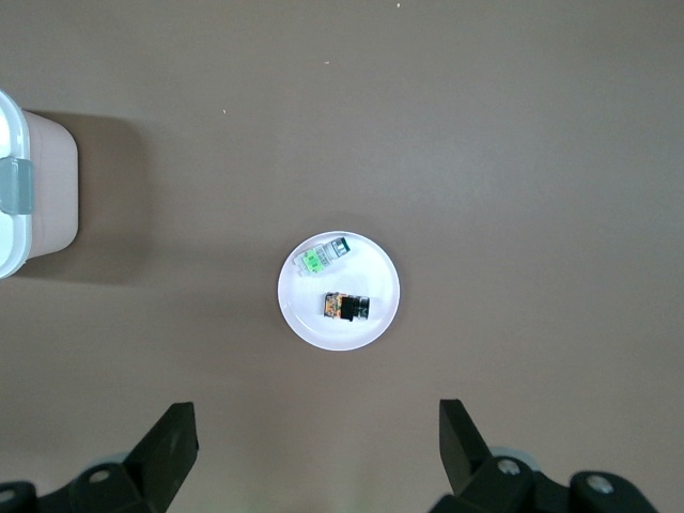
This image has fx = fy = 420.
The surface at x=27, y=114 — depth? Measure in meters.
Depth: 0.508 meters.

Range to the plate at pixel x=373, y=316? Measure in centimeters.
64.1 centimeters.

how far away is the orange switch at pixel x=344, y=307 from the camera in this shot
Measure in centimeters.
Roughly 61.7 centimeters.

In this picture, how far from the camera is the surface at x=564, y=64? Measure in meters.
Roughly 0.588 meters from the viewpoint.

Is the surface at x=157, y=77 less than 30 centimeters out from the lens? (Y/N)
N

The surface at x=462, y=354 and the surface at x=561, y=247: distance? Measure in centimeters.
Straight line: 22.2 centimeters.

